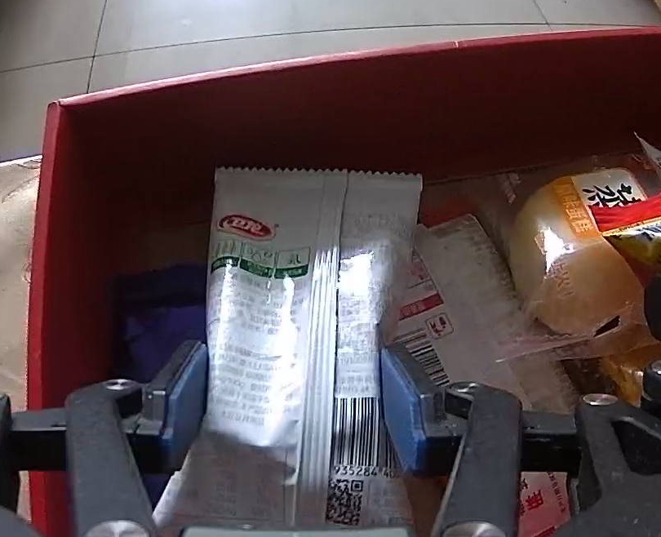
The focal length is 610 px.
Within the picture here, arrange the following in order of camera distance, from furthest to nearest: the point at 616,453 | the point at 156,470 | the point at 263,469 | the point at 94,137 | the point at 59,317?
the point at 94,137 > the point at 59,317 > the point at 263,469 > the point at 156,470 > the point at 616,453

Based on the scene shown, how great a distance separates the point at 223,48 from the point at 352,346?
59.5cm

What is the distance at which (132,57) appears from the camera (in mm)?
646

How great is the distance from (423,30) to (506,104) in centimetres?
51.3

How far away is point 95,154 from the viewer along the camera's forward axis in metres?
0.190

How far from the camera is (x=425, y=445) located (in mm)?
102

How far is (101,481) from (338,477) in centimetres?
6.5

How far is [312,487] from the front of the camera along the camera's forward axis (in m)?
0.126

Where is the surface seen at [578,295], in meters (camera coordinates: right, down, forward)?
(0.071, 0.009, 0.165)

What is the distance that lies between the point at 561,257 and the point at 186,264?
11.8 cm

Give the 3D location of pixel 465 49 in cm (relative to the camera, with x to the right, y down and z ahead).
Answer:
(4.6, -7.2, 18.9)

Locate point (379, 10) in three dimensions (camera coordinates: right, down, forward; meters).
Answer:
(0.062, -0.312, 0.692)

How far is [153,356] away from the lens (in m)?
0.180

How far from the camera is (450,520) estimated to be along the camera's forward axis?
0.225 feet

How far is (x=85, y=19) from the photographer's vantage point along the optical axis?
678 millimetres

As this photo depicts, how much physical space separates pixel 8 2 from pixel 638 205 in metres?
0.831

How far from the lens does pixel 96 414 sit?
0.303 ft

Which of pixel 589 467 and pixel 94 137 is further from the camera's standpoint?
pixel 94 137

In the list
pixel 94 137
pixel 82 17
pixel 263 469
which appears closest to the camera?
pixel 263 469

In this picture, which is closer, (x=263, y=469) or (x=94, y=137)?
(x=263, y=469)

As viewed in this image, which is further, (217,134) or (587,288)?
(217,134)

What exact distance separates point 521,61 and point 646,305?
0.326 feet

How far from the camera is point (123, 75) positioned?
2.069ft
